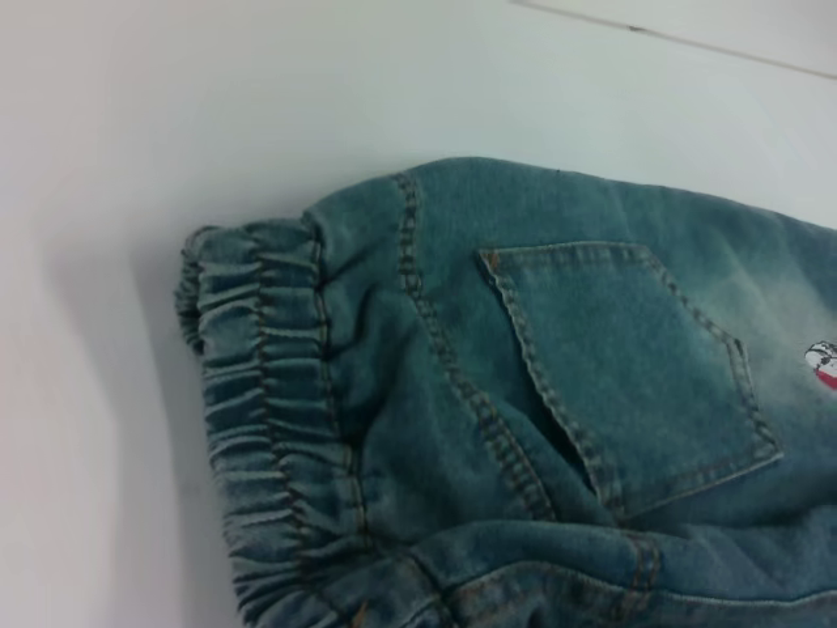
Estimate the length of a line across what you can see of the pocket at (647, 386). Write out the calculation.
Real span ≈ 11.4 cm
Endpoints: (588, 243), (691, 492)
Span in the image = √((691 - 588)² + (492 - 243)²) = 269 px
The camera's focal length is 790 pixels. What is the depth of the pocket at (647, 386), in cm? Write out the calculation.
Depth = focal length × real span / span in the image = 790 × 11.4 / 269 = 33.5 cm
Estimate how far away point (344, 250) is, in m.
0.26
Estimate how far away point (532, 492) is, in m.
0.26
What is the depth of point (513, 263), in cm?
32.2
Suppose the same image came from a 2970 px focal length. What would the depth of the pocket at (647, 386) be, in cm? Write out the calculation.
Depth = focal length × real span / span in the image = 2970 × 11.4 / 269 = 125.9 cm
